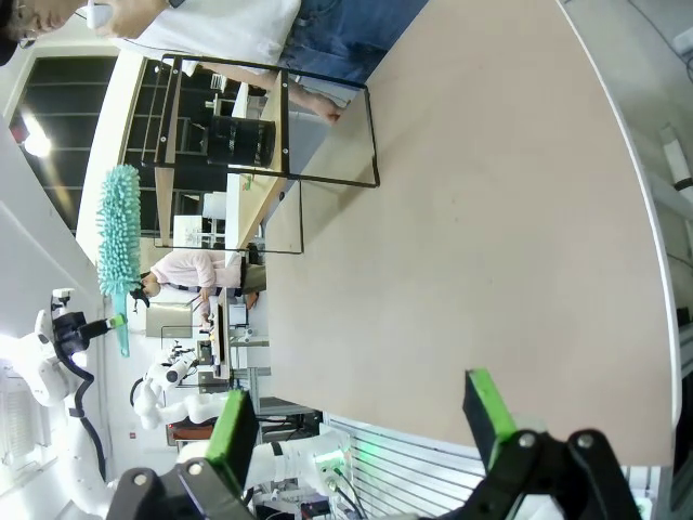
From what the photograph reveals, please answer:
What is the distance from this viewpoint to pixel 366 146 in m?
0.657

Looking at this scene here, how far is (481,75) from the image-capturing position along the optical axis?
392 mm

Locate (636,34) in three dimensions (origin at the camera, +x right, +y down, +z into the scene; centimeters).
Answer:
(70.8, -57.3, 63.7)

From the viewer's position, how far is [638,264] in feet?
0.774

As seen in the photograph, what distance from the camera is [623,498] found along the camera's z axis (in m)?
0.064

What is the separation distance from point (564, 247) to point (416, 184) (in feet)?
0.830

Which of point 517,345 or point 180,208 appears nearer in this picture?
point 517,345

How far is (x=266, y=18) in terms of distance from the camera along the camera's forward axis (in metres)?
0.666

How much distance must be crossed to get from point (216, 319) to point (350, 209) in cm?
199.1

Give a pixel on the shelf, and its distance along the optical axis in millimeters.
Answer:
(277,107), 578 millimeters

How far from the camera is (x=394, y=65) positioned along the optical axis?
1.857 ft

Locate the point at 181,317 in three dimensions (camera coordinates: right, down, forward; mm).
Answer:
(-2574, 775, 5663)

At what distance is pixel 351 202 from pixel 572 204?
0.458 m

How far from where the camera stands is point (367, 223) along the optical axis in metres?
0.647

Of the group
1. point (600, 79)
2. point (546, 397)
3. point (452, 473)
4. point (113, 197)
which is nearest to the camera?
point (600, 79)

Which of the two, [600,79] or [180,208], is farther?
[180,208]

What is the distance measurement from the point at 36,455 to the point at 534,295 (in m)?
3.812

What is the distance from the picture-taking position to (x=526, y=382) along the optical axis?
0.337 metres
